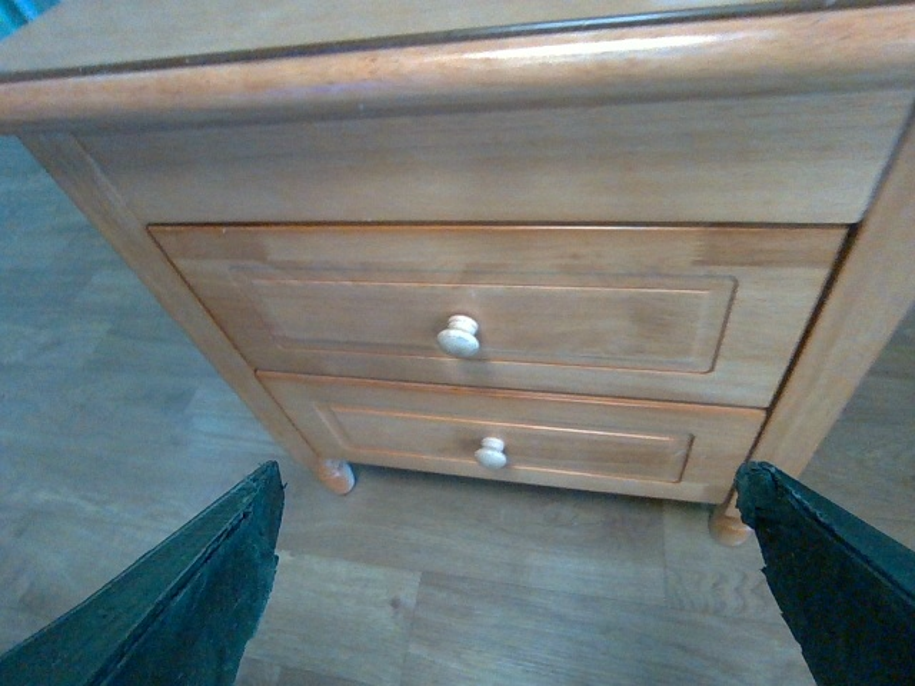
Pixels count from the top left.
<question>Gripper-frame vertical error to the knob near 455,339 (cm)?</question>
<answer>Down by 9.0 cm</answer>
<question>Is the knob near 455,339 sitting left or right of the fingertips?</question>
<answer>Left</answer>
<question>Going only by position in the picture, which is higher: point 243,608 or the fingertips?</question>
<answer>The fingertips</answer>
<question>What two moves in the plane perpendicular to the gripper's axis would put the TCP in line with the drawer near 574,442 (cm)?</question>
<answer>Right by 7.9 cm / down by 20.8 cm</answer>
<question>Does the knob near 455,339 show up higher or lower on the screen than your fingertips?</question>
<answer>Higher</answer>
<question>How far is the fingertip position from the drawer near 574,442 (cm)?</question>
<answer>~34.6 cm</answer>
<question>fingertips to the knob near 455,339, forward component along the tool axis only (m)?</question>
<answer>~0.212 m</answer>
